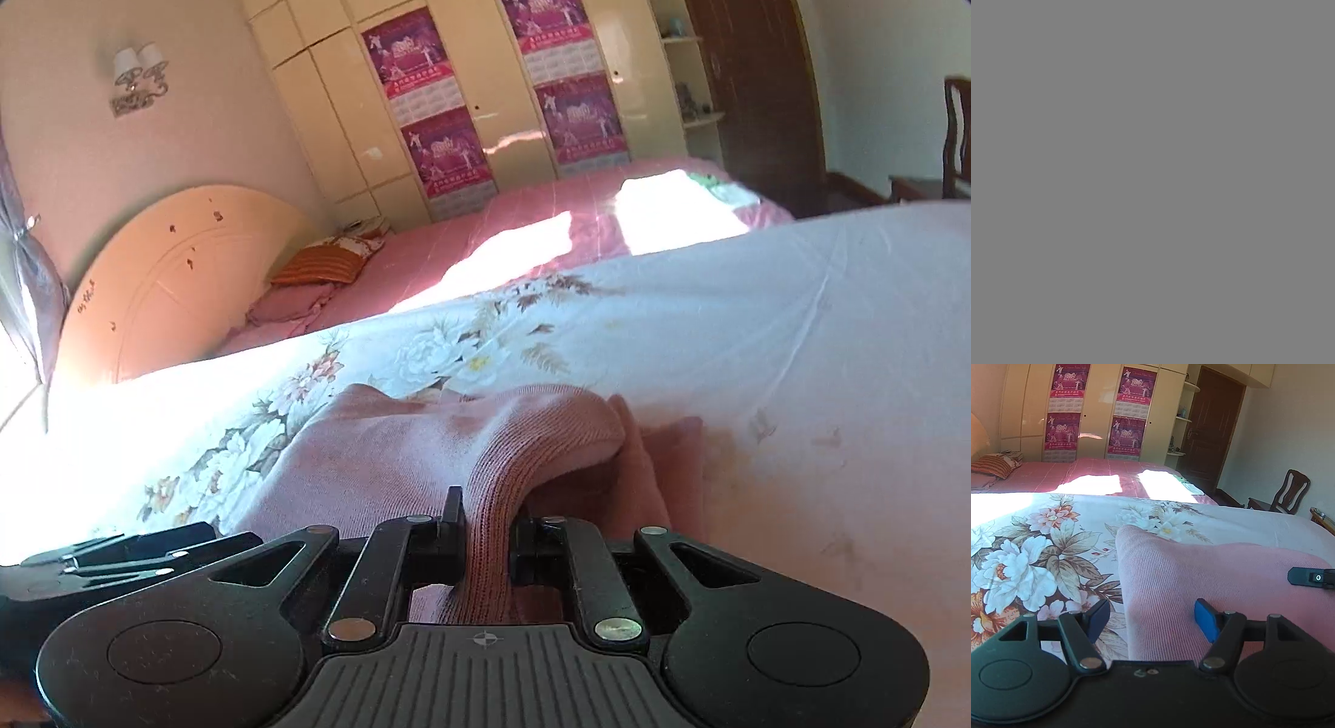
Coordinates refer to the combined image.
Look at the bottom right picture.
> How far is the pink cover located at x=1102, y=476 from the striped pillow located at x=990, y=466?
Straight line: 93.8 centimeters.
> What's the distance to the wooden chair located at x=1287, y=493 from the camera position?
Maybe 211.6 centimeters.
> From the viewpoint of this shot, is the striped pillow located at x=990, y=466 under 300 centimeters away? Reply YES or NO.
YES.
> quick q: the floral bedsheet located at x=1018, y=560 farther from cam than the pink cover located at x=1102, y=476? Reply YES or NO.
NO.
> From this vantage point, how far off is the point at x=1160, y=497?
Somewhere near 117.4 centimeters.
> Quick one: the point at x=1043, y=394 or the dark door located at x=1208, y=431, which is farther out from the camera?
The dark door located at x=1208, y=431 is further away.
